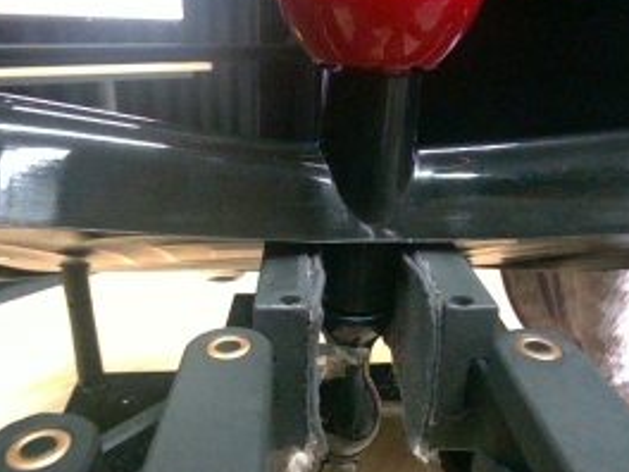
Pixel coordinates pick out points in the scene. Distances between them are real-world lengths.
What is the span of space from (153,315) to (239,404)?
0.42m

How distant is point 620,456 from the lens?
2.07 inches

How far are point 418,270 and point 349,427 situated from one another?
0.141ft

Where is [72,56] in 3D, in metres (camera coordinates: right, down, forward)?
(-0.515, -0.383, 1.098)

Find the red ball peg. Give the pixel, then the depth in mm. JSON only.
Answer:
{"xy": [377, 3], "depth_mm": 78}

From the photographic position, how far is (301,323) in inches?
2.97

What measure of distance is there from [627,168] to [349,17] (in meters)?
0.06

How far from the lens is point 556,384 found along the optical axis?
0.06m

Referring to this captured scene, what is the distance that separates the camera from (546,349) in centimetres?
7.1

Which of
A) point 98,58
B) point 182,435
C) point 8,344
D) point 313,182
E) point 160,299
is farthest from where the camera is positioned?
point 98,58

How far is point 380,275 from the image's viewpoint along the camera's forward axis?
0.314ft

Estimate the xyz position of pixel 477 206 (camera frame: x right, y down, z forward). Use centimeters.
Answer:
(2.8, -0.5, 9.1)

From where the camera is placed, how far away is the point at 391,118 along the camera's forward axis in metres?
0.09

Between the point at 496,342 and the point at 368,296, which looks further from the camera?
the point at 368,296

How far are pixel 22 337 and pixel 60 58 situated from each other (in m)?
0.87

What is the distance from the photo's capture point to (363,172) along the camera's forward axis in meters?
0.09

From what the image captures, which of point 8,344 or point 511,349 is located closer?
point 511,349

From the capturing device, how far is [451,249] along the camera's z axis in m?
0.09
